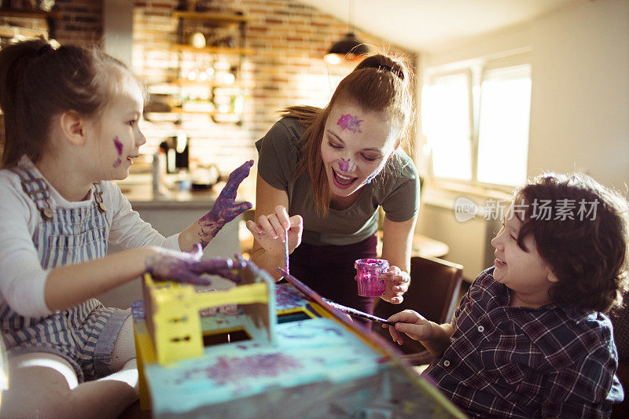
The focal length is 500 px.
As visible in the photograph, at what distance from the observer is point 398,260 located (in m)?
1.79

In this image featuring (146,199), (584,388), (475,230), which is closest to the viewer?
(584,388)

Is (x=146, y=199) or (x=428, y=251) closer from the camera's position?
(x=146, y=199)

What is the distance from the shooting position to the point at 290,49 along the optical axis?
605cm

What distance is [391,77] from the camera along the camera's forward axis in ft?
4.86

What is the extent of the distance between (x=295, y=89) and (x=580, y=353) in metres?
5.34

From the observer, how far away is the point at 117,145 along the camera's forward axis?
116 cm

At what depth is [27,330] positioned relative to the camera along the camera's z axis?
1.07 m

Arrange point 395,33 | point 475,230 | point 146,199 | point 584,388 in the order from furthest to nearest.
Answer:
point 395,33, point 475,230, point 146,199, point 584,388

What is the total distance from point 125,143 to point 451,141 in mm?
4955

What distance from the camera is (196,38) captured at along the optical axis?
556 cm

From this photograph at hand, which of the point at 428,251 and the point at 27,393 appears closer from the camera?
the point at 27,393

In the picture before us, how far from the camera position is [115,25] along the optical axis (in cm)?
541

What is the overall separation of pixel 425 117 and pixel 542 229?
5103mm

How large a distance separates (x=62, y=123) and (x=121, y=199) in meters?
0.32

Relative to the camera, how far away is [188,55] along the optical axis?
571cm

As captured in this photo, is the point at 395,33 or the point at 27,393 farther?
the point at 395,33

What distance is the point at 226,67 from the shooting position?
19.2 ft

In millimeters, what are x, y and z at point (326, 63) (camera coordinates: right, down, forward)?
(146, -1753, 6008)

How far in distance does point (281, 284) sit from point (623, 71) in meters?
3.14

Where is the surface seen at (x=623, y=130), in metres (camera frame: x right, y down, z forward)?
(2.03, -0.52, 3.29)

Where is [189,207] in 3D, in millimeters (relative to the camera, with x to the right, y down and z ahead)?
(-732, -14, 2926)

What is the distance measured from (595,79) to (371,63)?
2.66 meters
